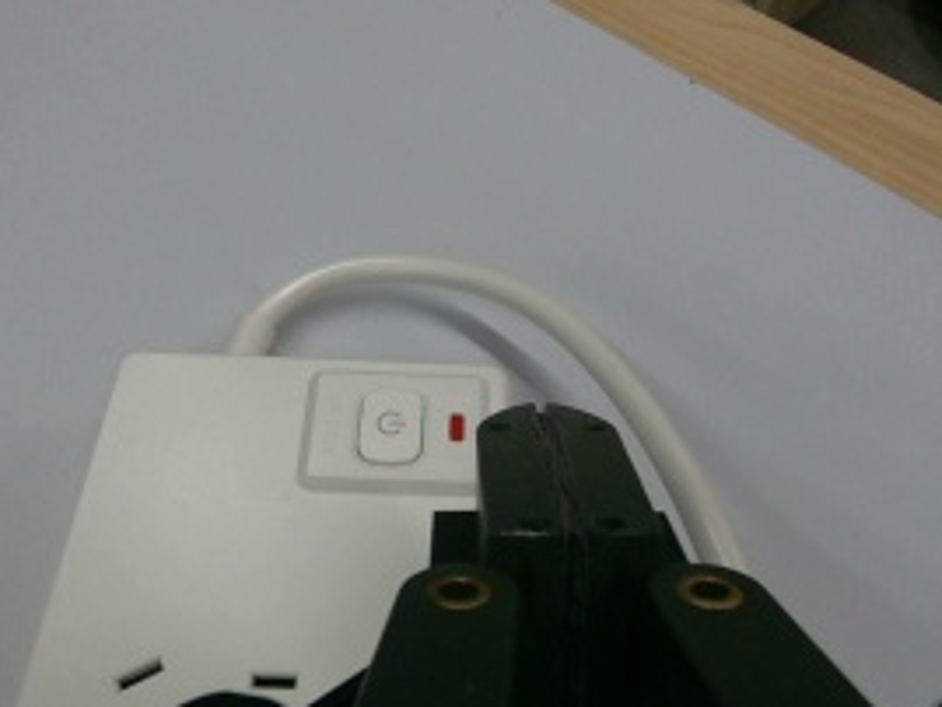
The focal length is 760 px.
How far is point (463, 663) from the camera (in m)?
0.062
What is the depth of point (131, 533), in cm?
14.5
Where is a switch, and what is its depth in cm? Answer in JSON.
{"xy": [390, 421], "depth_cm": 15.9}
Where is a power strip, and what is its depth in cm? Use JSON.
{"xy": [278, 467], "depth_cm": 15.4}
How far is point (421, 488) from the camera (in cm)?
15.2
